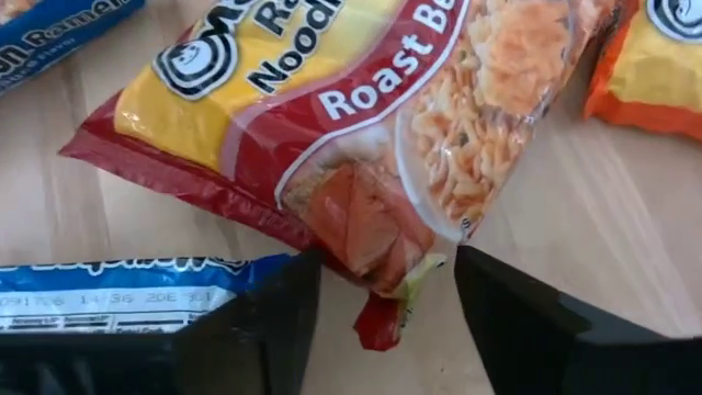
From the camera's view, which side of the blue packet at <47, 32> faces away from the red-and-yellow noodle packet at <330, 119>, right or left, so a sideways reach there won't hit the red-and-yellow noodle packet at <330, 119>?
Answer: Left.
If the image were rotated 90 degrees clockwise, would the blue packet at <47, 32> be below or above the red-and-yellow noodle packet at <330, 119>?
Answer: Above.
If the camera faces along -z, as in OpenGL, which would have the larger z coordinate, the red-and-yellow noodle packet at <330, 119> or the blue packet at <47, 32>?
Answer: The red-and-yellow noodle packet.
